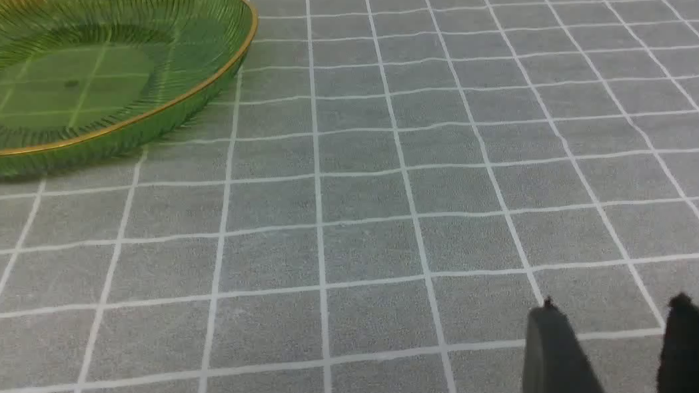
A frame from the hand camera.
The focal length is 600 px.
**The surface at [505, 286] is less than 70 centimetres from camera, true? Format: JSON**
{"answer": true}

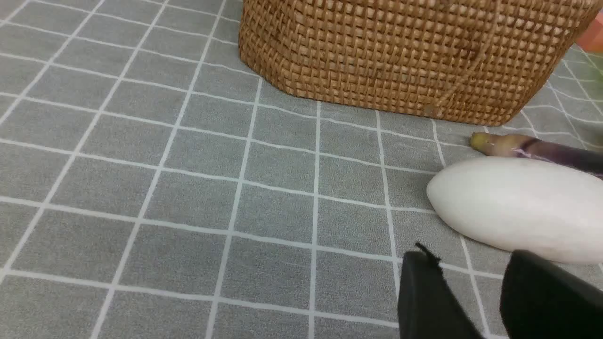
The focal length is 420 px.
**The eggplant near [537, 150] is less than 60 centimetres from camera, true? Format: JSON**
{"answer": true}

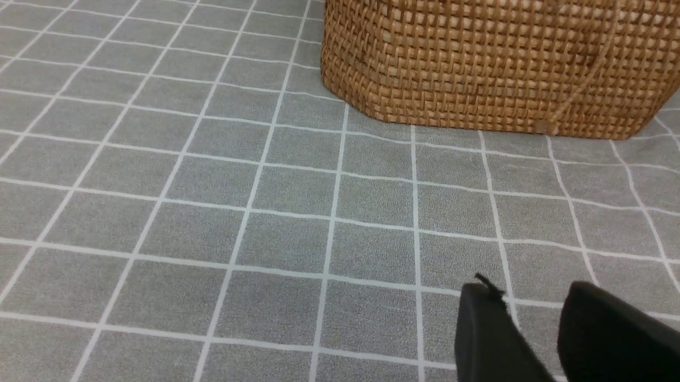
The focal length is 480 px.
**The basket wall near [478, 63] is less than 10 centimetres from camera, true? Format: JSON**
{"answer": false}

